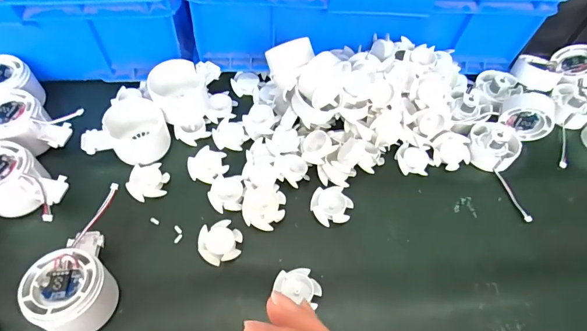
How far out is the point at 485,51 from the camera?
18.76 inches

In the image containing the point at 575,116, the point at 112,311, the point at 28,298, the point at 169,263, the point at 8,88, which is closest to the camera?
the point at 28,298

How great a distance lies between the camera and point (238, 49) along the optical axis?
0.45 m

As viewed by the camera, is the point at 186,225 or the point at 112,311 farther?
the point at 186,225

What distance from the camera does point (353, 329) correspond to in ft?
1.07

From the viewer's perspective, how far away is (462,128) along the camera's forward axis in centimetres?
44.5

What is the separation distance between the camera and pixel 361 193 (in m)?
0.40

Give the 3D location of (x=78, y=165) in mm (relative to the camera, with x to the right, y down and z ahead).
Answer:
(-221, 0, 393)

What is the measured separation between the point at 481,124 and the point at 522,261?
0.515 ft

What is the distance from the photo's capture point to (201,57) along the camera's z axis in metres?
0.45

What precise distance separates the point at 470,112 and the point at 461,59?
7.7cm

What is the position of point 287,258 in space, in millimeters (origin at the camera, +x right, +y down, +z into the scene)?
(-5, 88, 363)

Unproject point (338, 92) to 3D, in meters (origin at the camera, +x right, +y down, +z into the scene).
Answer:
(0.048, -0.076, 0.403)

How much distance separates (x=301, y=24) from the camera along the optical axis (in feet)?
1.49

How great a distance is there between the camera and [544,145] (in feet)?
1.48

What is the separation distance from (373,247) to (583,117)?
308mm

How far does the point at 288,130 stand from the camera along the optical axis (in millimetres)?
411

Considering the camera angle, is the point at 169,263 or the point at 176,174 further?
the point at 176,174

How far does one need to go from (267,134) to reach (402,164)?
0.15 m

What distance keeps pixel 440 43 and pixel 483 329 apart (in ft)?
1.06

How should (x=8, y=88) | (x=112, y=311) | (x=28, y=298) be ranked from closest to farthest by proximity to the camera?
(x=28, y=298) < (x=112, y=311) < (x=8, y=88)

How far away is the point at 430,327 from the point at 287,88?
0.840 ft

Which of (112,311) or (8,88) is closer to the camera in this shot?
(112,311)
